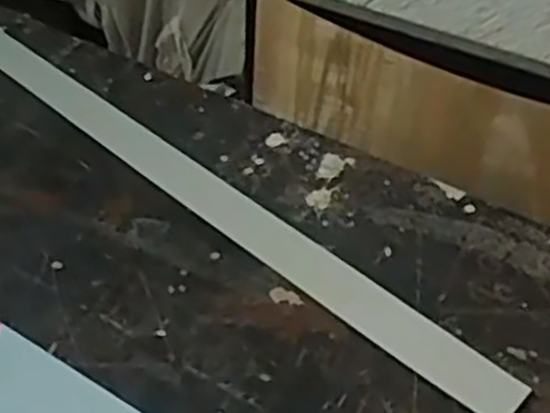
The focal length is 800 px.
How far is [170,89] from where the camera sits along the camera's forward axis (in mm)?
701

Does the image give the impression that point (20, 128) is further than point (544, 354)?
Yes

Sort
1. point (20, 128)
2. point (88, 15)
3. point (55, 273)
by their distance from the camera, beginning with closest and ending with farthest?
point (55, 273) < point (20, 128) < point (88, 15)

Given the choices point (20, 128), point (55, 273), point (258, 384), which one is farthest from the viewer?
point (20, 128)

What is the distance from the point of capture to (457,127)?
633 mm

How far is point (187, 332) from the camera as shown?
540mm

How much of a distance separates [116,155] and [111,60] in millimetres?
133

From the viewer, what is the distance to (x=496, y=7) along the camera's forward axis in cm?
62.0

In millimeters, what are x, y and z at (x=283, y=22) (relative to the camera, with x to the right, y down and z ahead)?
(7, -156, 693)

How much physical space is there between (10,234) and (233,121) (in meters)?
0.20

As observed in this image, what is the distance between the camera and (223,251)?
581 mm

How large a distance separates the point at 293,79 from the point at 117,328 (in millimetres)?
289

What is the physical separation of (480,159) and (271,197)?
17.0 centimetres

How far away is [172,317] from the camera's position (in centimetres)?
54.9

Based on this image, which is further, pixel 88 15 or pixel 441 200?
pixel 88 15

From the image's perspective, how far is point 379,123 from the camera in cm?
67.6

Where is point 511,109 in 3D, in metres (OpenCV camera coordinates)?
(0.171, -0.070, 0.587)

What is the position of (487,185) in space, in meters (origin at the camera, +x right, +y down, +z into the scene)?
(0.171, -0.017, 0.650)

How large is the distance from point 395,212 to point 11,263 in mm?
287

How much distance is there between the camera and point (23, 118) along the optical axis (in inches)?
27.26

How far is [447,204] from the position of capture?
601mm

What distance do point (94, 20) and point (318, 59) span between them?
0.48 m

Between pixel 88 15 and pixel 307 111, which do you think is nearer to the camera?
pixel 307 111
